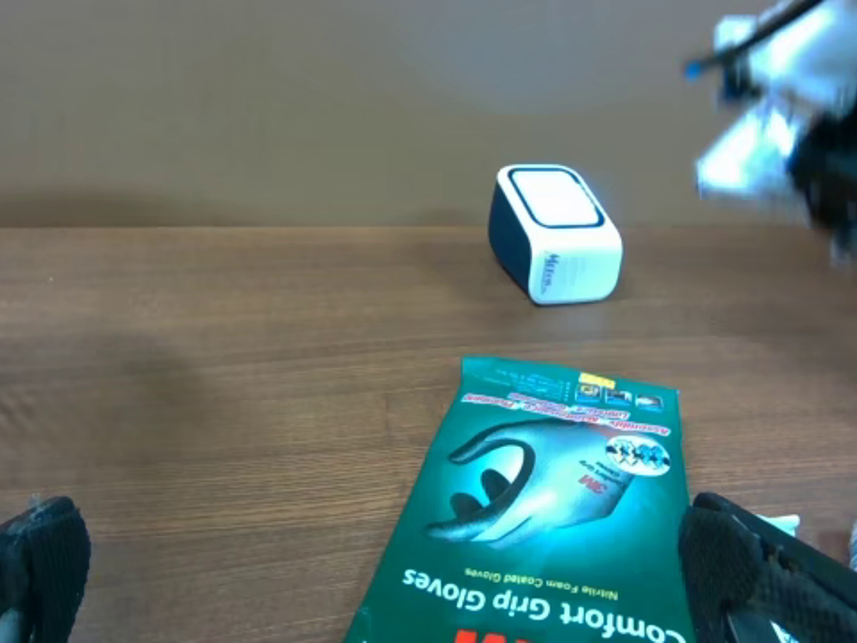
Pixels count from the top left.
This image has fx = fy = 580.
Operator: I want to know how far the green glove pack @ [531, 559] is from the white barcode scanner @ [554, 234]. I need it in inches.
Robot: About 11.6 inches.
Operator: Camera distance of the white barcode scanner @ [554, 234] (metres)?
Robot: Roughly 0.479 metres.
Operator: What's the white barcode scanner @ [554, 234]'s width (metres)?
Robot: I'd estimate 0.113 metres.
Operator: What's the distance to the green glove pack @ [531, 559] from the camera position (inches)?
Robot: 10.1 inches or so.
